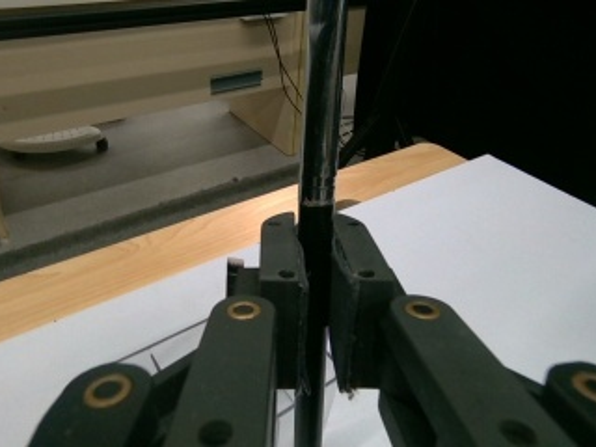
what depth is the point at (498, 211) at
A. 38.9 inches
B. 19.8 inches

B. 19.8 inches

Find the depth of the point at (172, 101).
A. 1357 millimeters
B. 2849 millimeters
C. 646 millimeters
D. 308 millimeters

A. 1357 millimeters

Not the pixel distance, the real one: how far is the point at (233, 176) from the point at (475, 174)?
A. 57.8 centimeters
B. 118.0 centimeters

B. 118.0 centimeters

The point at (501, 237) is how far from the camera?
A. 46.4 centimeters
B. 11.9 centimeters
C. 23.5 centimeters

A. 46.4 centimeters

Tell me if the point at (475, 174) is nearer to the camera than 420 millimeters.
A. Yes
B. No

B. No

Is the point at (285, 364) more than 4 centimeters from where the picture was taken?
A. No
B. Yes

B. Yes

